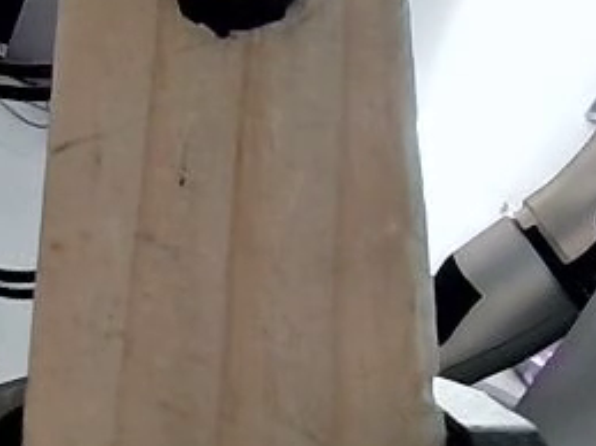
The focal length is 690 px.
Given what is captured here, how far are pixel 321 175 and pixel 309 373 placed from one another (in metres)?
0.023

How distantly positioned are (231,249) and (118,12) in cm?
3.2

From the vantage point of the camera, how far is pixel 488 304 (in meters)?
0.346

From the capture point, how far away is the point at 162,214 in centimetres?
7.9

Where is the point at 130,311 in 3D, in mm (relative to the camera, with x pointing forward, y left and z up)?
(74, 18, -10)

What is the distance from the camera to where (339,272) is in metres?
0.078

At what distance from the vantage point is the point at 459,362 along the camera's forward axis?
1.152 ft

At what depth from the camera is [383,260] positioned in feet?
0.258

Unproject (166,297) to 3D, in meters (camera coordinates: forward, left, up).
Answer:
(0.075, 0.014, -0.008)

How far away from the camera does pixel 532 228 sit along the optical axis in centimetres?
34.6

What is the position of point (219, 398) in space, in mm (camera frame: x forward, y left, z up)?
(71, 8, -19)

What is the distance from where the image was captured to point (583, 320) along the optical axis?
268mm

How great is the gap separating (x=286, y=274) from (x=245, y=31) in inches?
1.21

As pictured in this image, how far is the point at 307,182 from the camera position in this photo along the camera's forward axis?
0.269 feet

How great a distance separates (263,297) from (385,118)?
0.086 feet

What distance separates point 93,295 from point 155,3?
37mm

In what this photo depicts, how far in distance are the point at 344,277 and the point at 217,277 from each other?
0.014m

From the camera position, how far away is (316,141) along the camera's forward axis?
8.4 centimetres
